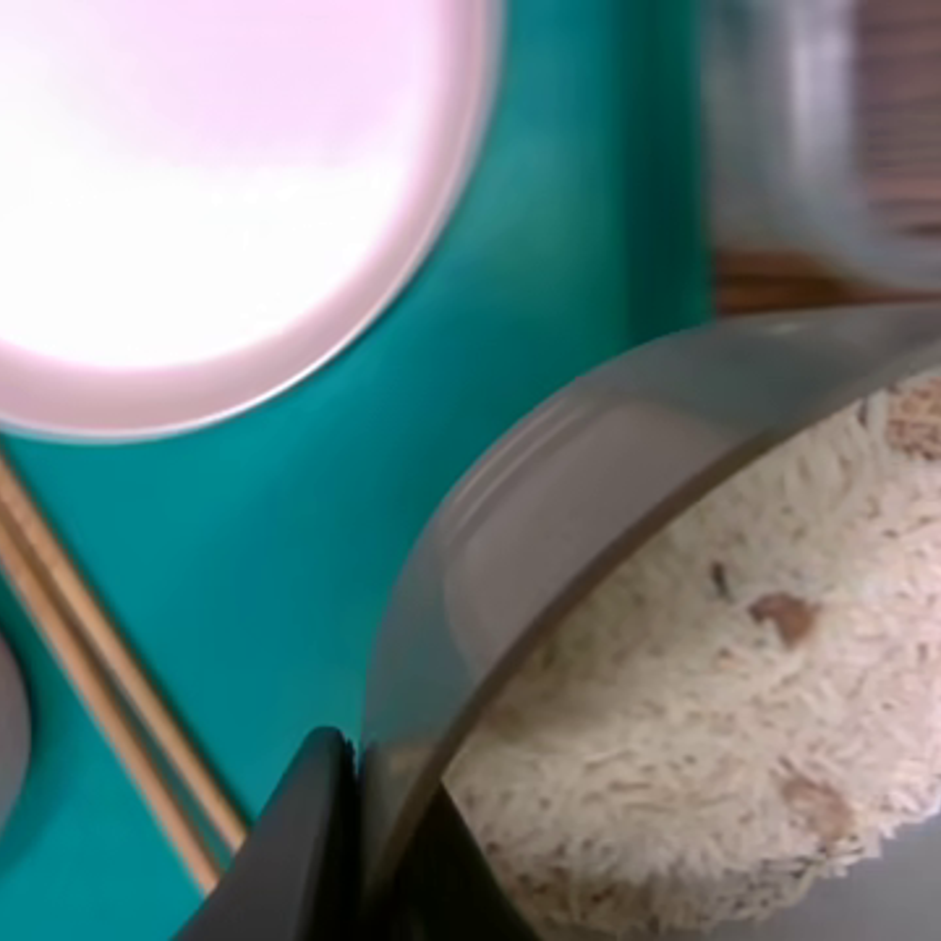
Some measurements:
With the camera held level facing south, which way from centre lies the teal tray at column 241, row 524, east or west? east
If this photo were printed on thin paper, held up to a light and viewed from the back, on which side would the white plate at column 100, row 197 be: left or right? right
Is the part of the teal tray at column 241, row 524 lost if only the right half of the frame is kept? yes
